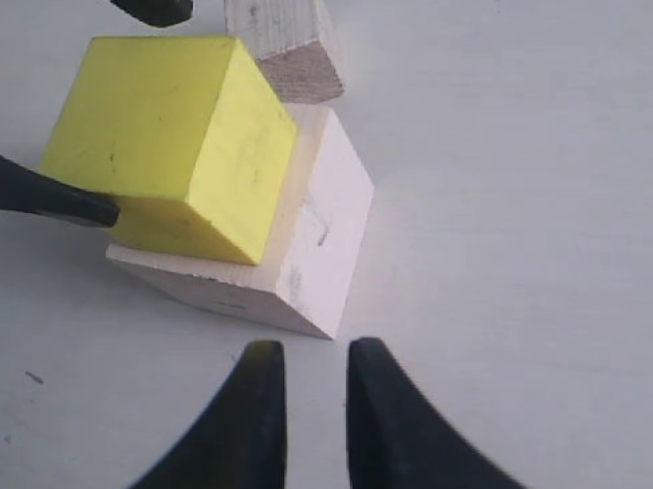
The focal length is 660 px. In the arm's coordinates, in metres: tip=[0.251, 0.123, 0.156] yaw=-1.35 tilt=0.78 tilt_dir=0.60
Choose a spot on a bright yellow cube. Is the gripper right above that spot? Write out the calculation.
Bright yellow cube: pixel (170, 144)
Spot straight below the gripper: (450, 429)
Error right in the image ≈ -0.064 m
Error up in the image ≈ 0.081 m
Image right, in the arm's axes = (cos(yaw), sin(yaw)) = (cos(-1.35), sin(-1.35)) = (0.219, -0.976)
Image up, in the arm's axes = (-sin(yaw), cos(yaw)) = (0.976, 0.219)
Move = error right * image right + error up * image up = -0.064 * (0.219, -0.976) + 0.081 * (0.976, 0.219) = (0.065, 0.080) m
Target = tip + move = (0.251, 0.123) + (0.065, 0.080) = (0.316, 0.203) m
Length of the move = sqrt(0.065^2 + 0.080^2) = 0.103 m
Lined up (within 0.02 m)? 0.103 >= 0.02, so no
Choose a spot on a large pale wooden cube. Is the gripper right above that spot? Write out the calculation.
Large pale wooden cube: pixel (315, 231)
Spot straight below the gripper: (450, 429)
Error right in the image ≈ -0.042 m
Error up in the image ≈ 0.075 m
Image right, in the arm's axes = (cos(yaw), sin(yaw)) = (cos(-1.35), sin(-1.35)) = (0.219, -0.976)
Image up, in the arm's axes = (-sin(yaw), cos(yaw)) = (0.976, 0.219)
Move = error right * image right + error up * image up = -0.042 * (0.219, -0.976) + 0.075 * (0.976, 0.219) = (0.064, 0.057) m
Target = tip + move = (0.251, 0.123) + (0.064, 0.057) = (0.315, 0.180) m
Length of the move = sqrt(0.064^2 + 0.057^2) = 0.086 m
Lined up (within 0.02 m)? 0.086 >= 0.02, so no
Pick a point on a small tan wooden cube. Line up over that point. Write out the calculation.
Small tan wooden cube: pixel (283, 30)
Spot straight below the gripper: (450, 429)
Error right in the image ≈ -0.065 m
Error up in the image ≈ 0.190 m
Image right, in the arm's axes = (cos(yaw), sin(yaw)) = (cos(-1.35), sin(-1.35)) = (0.219, -0.976)
Image up, in the arm's axes = (-sin(yaw), cos(yaw)) = (0.976, 0.219)
Move = error right * image right + error up * image up = -0.065 * (0.219, -0.976) + 0.190 * (0.976, 0.219) = (0.171, 0.105) m
Target = tip + move = (0.251, 0.123) + (0.171, 0.105) = (0.422, 0.228) m
Length of the move = sqrt(0.171^2 + 0.105^2) = 0.201 m
Lined up before moving (within 0.02 m)? 0.201 >= 0.02, so no
